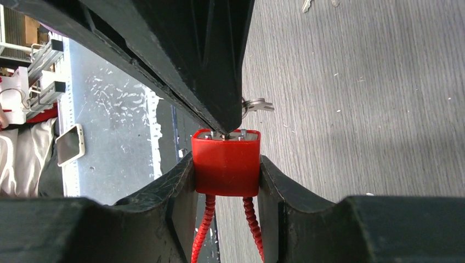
Query: Depth to the red lock, please.
Result: 11.4 cm.
Query: Give your best guess for how wide the red lock is.
Result: 3.3 cm.
